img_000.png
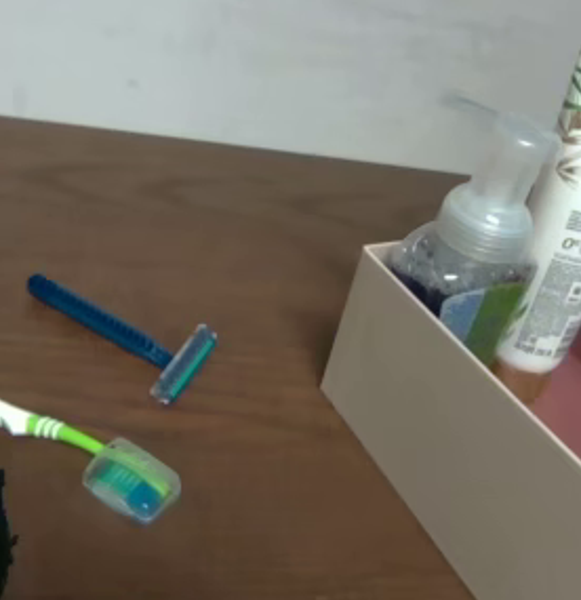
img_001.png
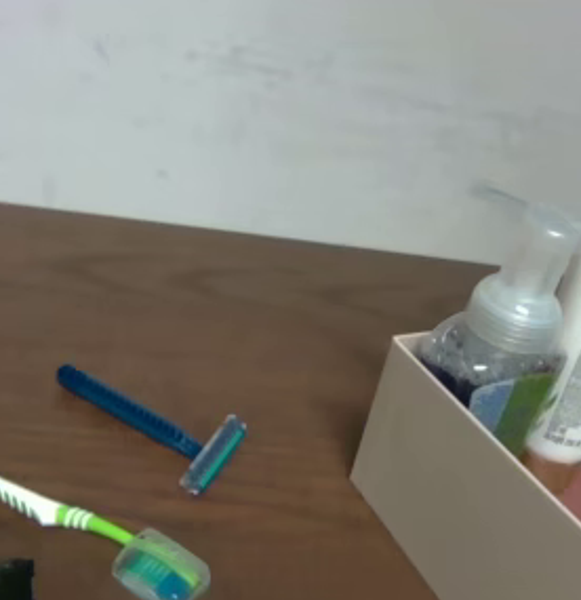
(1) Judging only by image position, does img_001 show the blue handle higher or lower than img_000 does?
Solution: Lower
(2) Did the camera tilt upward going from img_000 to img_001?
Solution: Yes
